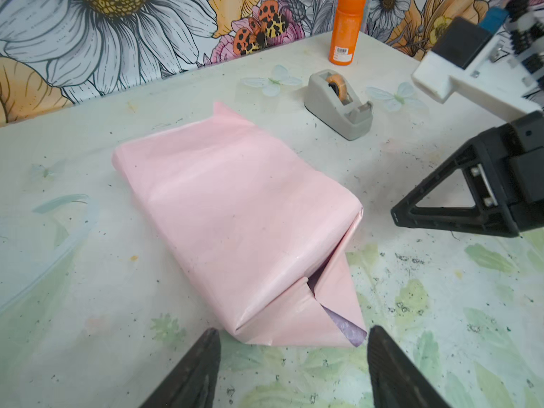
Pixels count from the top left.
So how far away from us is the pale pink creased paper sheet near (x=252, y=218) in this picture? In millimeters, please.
195 mm

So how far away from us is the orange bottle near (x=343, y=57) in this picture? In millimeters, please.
506 mm

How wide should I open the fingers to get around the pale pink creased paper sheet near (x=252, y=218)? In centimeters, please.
14.0 cm

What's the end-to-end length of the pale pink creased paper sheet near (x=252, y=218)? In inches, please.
10.2 in

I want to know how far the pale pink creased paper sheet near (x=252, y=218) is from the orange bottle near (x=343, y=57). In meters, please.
0.455 m

